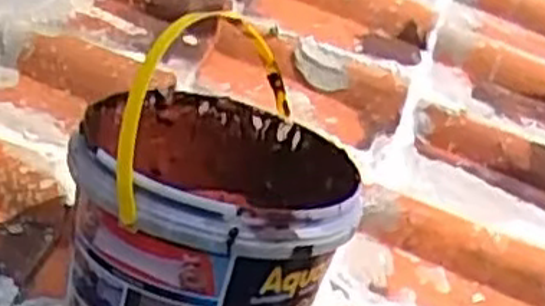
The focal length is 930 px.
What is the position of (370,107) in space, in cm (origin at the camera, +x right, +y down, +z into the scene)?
(11.8, -5.5, 111.7)

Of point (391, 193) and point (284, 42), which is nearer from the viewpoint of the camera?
point (391, 193)

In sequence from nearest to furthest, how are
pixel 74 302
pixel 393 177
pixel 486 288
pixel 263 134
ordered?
pixel 74 302 → pixel 263 134 → pixel 486 288 → pixel 393 177

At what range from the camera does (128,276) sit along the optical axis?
602mm

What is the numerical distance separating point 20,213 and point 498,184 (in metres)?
0.541

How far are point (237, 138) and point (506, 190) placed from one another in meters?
0.419

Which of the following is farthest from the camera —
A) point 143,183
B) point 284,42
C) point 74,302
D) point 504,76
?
point 504,76

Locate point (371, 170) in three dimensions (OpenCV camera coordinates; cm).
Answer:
(11.0, 1.9, 102.6)

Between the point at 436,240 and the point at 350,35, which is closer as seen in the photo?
the point at 436,240

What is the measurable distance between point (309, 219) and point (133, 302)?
12.9cm

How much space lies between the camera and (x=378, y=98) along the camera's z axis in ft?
3.683

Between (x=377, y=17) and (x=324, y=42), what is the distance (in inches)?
5.35

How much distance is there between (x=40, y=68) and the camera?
38.24 inches

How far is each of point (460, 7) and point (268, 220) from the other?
2.966 feet

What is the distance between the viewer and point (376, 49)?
4.044 feet

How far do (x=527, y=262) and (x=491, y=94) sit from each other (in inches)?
13.31

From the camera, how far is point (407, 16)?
1.297 meters

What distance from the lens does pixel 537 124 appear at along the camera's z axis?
1187mm

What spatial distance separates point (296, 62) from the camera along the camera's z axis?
3.642ft

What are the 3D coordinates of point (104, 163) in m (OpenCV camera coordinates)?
(-0.106, 0.007, 0.590)

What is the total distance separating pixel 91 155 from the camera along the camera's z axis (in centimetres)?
59.4

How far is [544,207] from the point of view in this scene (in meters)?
1.049

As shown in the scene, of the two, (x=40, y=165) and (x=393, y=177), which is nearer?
(x=40, y=165)
